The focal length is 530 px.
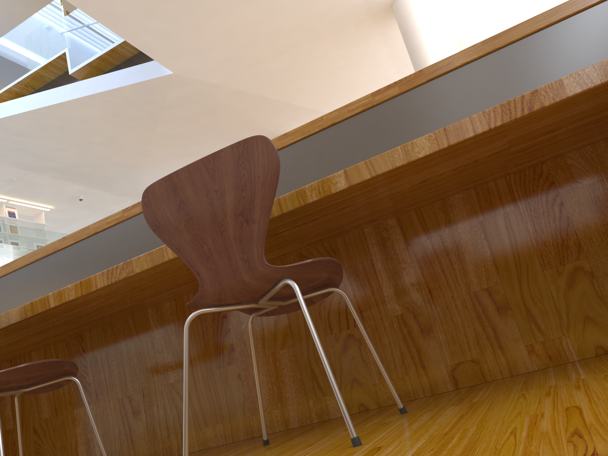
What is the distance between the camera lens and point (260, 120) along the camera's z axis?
7289 millimetres

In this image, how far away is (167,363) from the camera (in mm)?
2005

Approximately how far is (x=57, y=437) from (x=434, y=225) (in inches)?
69.2

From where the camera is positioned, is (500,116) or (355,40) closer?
(500,116)

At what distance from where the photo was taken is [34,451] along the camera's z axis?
2.22 m

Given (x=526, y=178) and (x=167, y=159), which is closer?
(x=526, y=178)

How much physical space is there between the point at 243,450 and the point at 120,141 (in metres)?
7.04

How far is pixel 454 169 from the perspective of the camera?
1.39 metres

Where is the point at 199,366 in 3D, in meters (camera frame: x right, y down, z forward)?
(-0.39, 0.51, 1.94)

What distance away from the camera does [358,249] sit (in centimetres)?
175

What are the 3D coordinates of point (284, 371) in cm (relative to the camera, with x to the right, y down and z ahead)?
(-7, 49, 180)

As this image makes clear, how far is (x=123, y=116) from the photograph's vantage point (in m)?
6.86

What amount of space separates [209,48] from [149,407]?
4171mm

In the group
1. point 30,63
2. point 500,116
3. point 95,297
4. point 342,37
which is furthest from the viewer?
point 30,63

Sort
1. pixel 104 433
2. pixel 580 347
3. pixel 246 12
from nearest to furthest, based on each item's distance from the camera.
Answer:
pixel 580 347
pixel 104 433
pixel 246 12

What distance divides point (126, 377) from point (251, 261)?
118cm

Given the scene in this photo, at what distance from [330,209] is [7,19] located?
9500mm

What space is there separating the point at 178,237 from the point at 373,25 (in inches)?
186

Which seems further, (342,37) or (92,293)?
(342,37)

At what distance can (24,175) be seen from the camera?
9311mm

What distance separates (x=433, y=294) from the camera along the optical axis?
1626 mm

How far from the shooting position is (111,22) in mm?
4630

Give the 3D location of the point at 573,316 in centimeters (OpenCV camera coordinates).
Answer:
(75, 24, 146)
